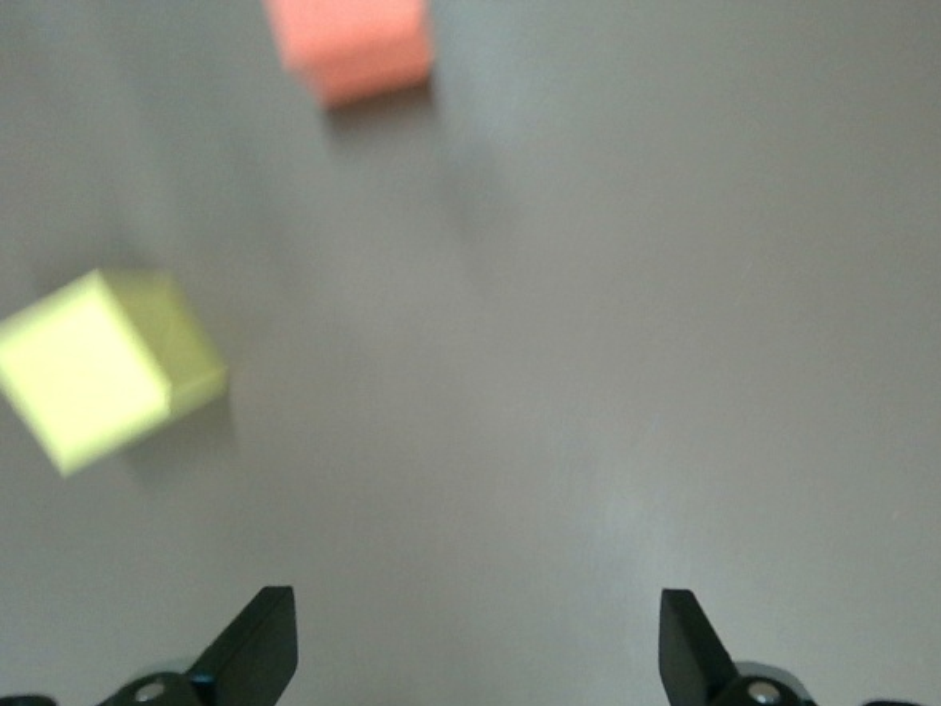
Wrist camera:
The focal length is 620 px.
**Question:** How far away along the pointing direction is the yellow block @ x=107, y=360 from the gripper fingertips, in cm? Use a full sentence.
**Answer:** Depth-wise, along the approach, the yellow block @ x=107, y=360 lies in front of the fingers by 11.7 cm.

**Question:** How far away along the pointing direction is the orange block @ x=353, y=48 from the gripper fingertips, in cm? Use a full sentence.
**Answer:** Depth-wise, along the approach, the orange block @ x=353, y=48 lies in front of the fingers by 12.9 cm.

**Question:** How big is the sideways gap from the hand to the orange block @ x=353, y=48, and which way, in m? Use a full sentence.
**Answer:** The left-right offset of the orange block @ x=353, y=48 with respect to the end effector is 0.063 m left.

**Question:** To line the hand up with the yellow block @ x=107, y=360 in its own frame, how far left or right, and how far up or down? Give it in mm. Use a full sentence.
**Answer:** To center the yellow block @ x=107, y=360 on the tool axis, the gripper moves 173 mm left and 66 mm up.

